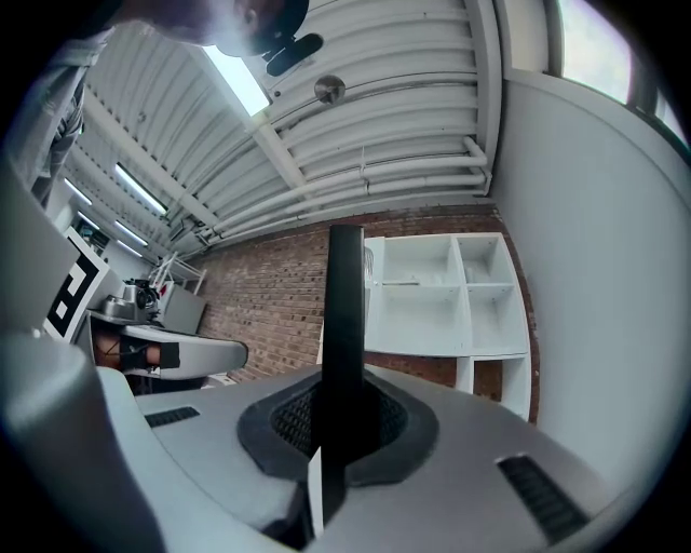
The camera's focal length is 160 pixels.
Find the white shelf and give the pixel.
[454, 291]
Ranking pixel [213, 315] and pixel [339, 199] by distance from the camera, which comes out farther?
It would be pixel [213, 315].
So how far away from us is pixel [343, 257] in this picture?
Somewhere near 0.07m.
